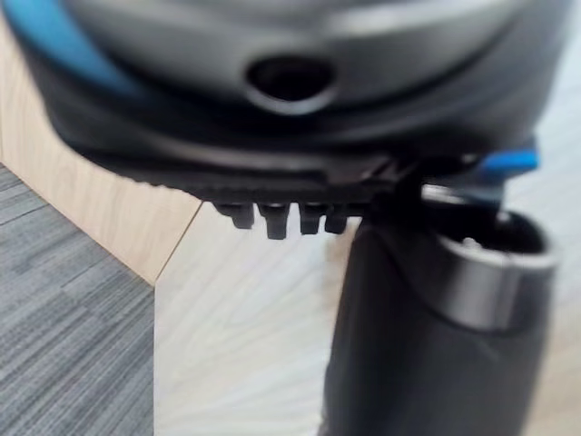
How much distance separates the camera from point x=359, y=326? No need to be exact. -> That's 6 centimeters.
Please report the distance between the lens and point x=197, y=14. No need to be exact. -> Somewhere near 4 centimeters.
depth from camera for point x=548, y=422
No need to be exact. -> It's about 12 centimeters away.
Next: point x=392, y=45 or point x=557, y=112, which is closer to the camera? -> Point x=392, y=45.
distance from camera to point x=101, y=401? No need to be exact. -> I'd estimate 48 centimeters.
